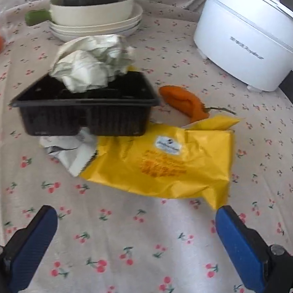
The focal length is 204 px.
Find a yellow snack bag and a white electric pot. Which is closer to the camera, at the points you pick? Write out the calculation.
Yellow snack bag: pixel (167, 162), depth ≈ 17.0 cm
White electric pot: pixel (253, 43), depth ≈ 25.3 cm
Depths: 17.0 < 25.3
Closer: yellow snack bag
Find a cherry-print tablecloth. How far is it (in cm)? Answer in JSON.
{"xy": [111, 275], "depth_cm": 15.3}
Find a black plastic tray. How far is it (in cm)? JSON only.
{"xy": [85, 109], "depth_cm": 14.2}
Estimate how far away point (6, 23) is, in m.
0.29
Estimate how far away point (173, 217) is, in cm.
18.5
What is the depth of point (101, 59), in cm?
18.5
